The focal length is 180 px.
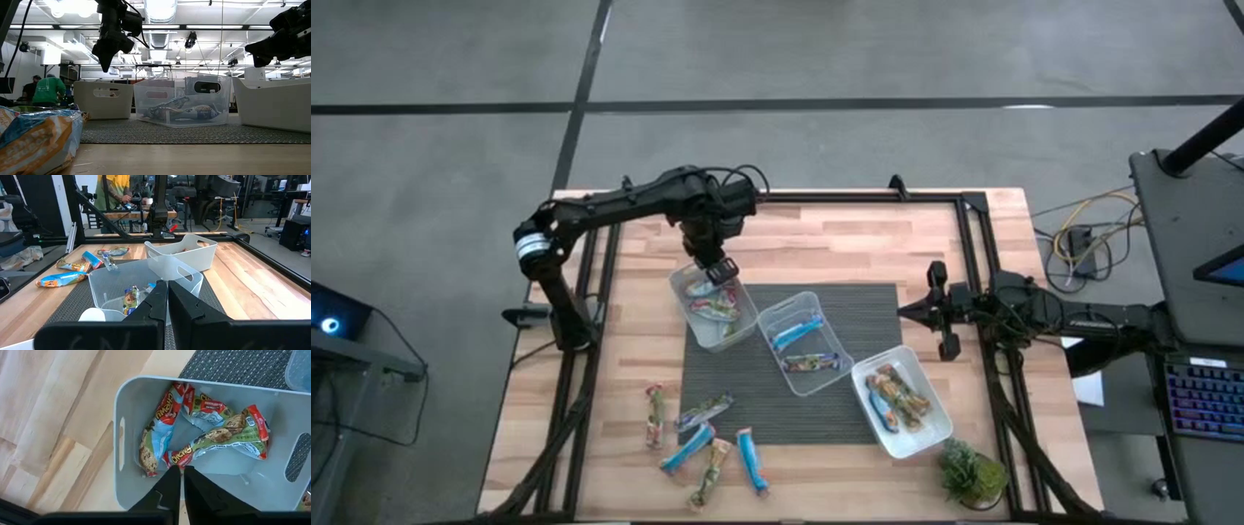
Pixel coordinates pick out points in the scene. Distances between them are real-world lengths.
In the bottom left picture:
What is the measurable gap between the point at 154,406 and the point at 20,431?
0.176m

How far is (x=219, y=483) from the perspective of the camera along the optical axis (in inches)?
9.58

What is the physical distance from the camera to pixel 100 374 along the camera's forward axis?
0.213 meters

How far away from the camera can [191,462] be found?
0.252 m

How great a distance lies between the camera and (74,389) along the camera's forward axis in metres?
0.220

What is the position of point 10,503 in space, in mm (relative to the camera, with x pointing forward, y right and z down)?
(285, -221, 101)

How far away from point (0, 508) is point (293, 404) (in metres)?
0.422

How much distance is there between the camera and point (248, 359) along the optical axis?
0.204 metres

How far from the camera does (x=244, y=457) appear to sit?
0.248 meters

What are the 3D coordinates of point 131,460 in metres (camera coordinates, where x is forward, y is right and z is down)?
(0.227, -0.029, 0.028)

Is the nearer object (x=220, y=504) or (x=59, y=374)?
(x=220, y=504)

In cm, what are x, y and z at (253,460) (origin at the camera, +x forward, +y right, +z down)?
(24.8, 13.9, 3.3)

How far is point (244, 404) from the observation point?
22.0cm

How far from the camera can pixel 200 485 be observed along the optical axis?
0.248ft

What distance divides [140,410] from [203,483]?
161 millimetres

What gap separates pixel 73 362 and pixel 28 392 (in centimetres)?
6.7

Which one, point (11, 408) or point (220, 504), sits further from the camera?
point (11, 408)

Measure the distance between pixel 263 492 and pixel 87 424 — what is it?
240 millimetres

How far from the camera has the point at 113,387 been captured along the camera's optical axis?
0.715ft

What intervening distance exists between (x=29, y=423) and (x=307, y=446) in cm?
37.9
